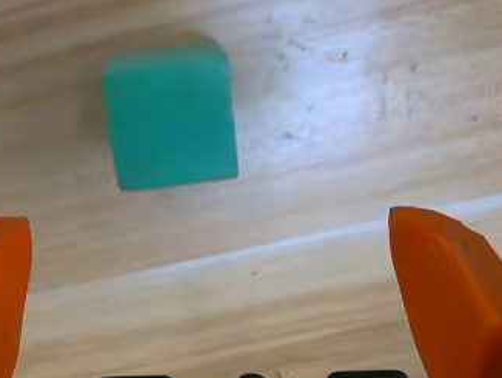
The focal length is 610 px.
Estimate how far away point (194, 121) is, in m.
0.191
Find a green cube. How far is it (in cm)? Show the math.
Pixel: (170, 107)
Edges: (110, 124), (232, 110)
Size in the image = sqrt((232 - 110)^2 + (124 - 110)^2) = 123 px
Real size ≈ 3.9 cm
Distance = focal length * real size / size in the image = 610 * 3.9 / 123 = 19.3 cm
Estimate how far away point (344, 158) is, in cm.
24.0
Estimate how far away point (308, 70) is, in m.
0.227
